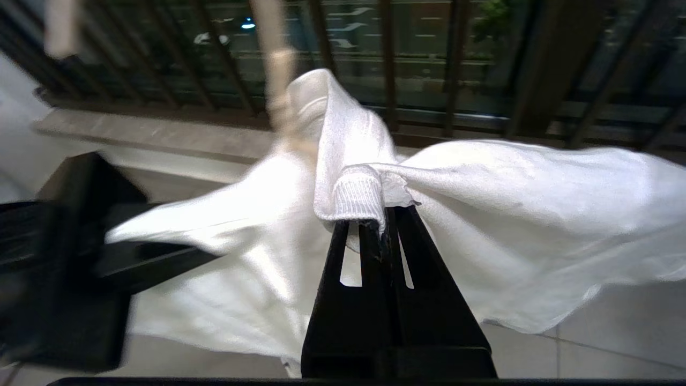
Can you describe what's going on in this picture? A black gripper is in front of a piece of white fabric with a ribbed edge, which hangs loosely over a pale tiled floor. Behind it are a low ledge and a row of dark railing bars, with a dark view outside. Part of the image is blurred, as though something is moving.
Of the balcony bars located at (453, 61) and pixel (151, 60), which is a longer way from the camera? pixel (151, 60)
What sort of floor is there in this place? A pale tiled floor
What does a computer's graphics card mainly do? It renders images for the display
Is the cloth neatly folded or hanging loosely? It is hanging loosely and looks crumpled.
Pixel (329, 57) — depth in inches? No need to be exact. roughly 28 inches
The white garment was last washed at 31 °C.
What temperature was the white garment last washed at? 31 °C
